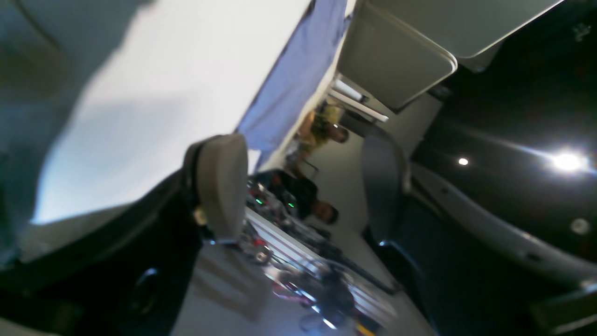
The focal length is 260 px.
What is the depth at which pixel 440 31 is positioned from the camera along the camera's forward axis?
845mm

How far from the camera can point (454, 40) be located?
844 millimetres

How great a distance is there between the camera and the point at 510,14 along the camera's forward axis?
0.672m
